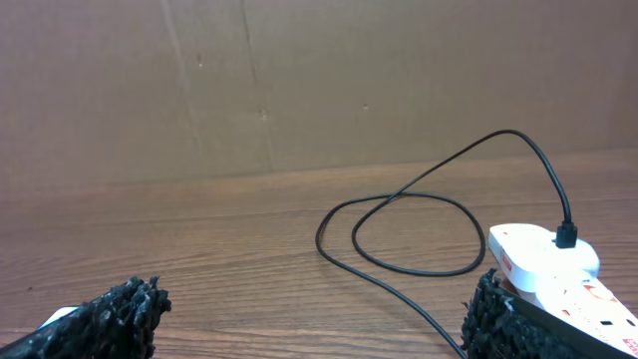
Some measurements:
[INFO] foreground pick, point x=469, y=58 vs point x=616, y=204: point x=616, y=204
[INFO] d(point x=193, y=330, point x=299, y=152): 38.2 cm
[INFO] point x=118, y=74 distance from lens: 61.0 cm
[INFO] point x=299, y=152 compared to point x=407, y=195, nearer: point x=407, y=195
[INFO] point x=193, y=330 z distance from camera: 32.0 cm
